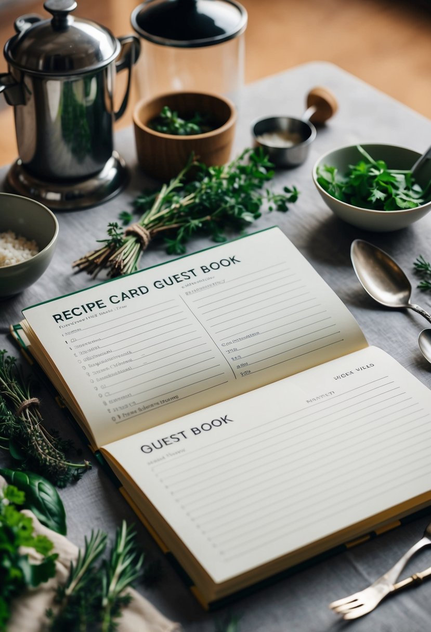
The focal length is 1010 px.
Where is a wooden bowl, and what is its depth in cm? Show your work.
Pixel: (181, 148)
Opposite edges: (137, 148), (236, 116)
Apparent size = √((236 - 137)² + (148 - 116)²) = 104 px
Physical size ≈ 9.8 cm
Depth = focal length × physical size / apparent size = 1010 × 9.8 / 104 = 95.2 cm
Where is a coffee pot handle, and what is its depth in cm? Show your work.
Pixel: (127, 63)
Opposite edges: (117, 120), (131, 35)
Apparent size = √((131 - 117)² + (120 - 35)²) = 86 px
Physical size ≈ 8.0 cm
Depth = focal length × physical size / apparent size = 1010 × 8.0 / 86 = 94.0 cm
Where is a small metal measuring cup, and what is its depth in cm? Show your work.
Pixel: (294, 130)
Opposite edges: (267, 152), (334, 96)
Apparent size = √((334 - 267)² + (152 - 96)²) = 87 px
Physical size ≈ 8.7 cm
Depth = focal length × physical size / apparent size = 1010 × 8.7 / 87 = 101.0 cm
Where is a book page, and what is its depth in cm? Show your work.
Pixel: (190, 334)
Opposite edges: (46, 367), (339, 299)
Apparent size = √((339 - 46)² + (367 - 299)²) = 301 px
Physical size ≈ 23.3 cm
Depth = focal length × physical size / apparent size = 1010 × 23.3 / 301 = 78.2 cm
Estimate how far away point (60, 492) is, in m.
0.71
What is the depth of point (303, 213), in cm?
93.5
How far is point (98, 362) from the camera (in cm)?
75.2
